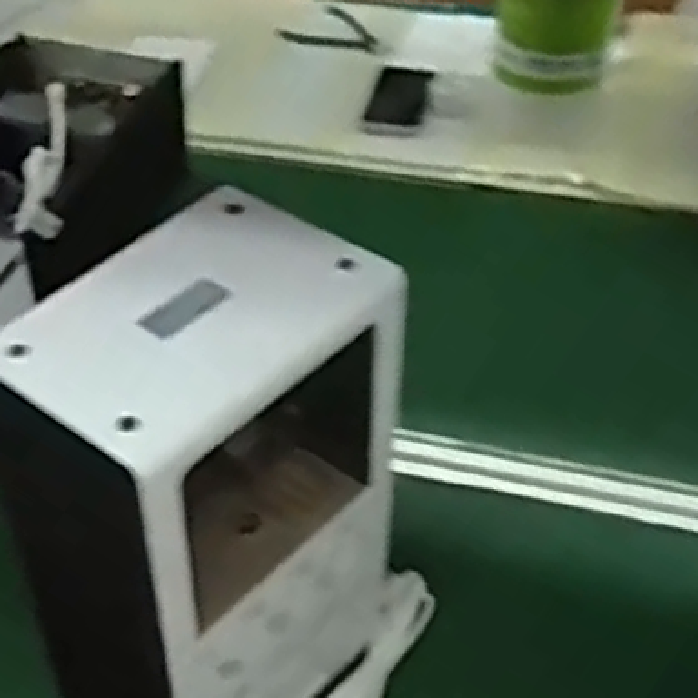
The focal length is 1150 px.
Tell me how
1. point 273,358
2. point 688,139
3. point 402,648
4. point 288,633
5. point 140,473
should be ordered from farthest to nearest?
point 688,139
point 402,648
point 288,633
point 273,358
point 140,473

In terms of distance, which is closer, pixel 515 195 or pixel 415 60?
pixel 515 195

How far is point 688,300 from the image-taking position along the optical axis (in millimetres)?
1223

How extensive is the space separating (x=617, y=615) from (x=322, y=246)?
436 mm

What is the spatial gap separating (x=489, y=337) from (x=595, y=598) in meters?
0.416

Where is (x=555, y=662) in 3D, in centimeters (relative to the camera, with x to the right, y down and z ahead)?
(16.5, 25.2, 92.3)

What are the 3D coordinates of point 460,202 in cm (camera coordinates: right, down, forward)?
(12.0, -15.8, 131.5)

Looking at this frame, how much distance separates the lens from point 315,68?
151.9 cm

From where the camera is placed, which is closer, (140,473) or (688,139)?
(140,473)

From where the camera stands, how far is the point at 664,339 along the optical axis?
1227 millimetres

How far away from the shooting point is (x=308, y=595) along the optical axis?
72.6 centimetres

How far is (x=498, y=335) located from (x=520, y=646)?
1.409ft

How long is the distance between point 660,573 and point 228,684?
0.384m

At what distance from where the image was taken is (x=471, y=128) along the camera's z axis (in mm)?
1382

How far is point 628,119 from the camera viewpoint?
1.390 metres

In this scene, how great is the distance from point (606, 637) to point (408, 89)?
0.740 meters

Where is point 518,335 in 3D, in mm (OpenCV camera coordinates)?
(180, -12, 1275)

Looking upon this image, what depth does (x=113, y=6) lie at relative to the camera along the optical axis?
161.5 cm

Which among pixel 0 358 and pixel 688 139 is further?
pixel 688 139

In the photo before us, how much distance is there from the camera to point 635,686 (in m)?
0.893

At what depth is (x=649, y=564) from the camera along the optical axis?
3.006ft

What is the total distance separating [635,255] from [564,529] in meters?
0.406

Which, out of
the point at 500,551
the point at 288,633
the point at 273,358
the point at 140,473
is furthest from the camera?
the point at 500,551
